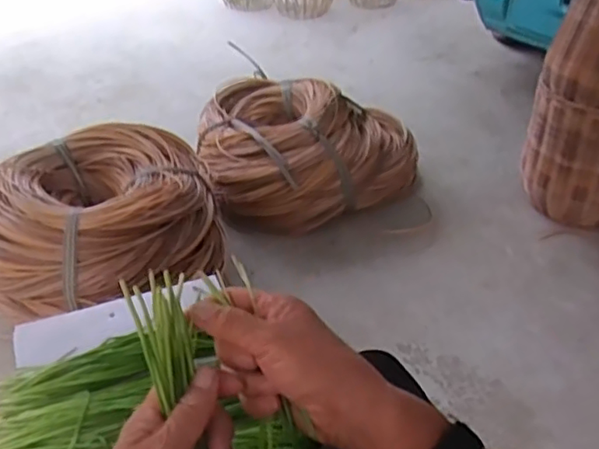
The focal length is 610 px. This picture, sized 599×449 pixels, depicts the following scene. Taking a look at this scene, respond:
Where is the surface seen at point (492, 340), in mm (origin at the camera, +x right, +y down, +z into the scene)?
(421, 253, 1335)

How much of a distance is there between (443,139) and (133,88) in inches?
46.30

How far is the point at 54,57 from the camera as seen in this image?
2.478 metres

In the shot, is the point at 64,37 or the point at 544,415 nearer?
the point at 544,415

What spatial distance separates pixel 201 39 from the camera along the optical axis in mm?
2716

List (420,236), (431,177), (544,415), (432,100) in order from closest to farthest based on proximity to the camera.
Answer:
(544,415) → (420,236) → (431,177) → (432,100)

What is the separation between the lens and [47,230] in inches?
47.18

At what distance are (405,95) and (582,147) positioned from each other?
32.76 inches

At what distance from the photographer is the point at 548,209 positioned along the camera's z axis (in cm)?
170.3

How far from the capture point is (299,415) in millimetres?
383

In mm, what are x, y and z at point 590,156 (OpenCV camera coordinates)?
(724, -169, 1523)

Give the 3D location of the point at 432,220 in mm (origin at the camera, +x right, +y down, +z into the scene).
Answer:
(353, -11, 1631)

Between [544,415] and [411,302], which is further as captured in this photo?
[411,302]

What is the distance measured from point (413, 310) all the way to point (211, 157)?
670mm

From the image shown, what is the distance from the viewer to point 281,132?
163.7 centimetres

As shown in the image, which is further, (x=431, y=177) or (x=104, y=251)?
(x=431, y=177)

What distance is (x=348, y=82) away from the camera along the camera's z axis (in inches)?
98.19

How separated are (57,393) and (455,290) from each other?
100.1 centimetres

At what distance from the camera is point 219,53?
2573 millimetres

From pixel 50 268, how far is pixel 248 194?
0.523 meters

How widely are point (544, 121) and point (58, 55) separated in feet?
6.271

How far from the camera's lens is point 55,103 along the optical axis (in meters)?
2.223

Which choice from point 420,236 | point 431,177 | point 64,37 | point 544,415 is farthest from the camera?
point 64,37
